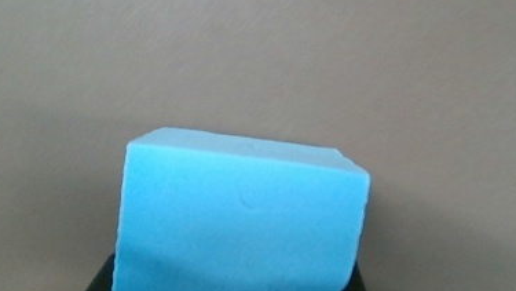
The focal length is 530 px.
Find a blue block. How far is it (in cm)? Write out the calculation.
Location: (241, 229)
Edges: (117, 254), (348, 281)
Span in the image = sqrt((348 - 117)^2 + (281 - 254)^2) = 233 px
Real span: about 5.9 cm
Depth = focal length * real span / span in the image = 530 * 5.9 / 233 = 13.4 cm
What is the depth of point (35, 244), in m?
0.186
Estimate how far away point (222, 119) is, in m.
0.191
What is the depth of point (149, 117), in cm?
18.9
